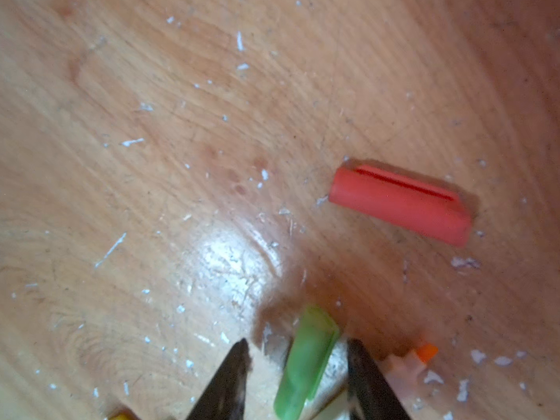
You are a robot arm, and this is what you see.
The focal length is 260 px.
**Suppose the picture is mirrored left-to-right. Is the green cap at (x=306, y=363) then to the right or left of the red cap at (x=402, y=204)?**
right

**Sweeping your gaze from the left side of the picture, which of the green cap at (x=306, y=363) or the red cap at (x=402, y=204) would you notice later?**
the red cap

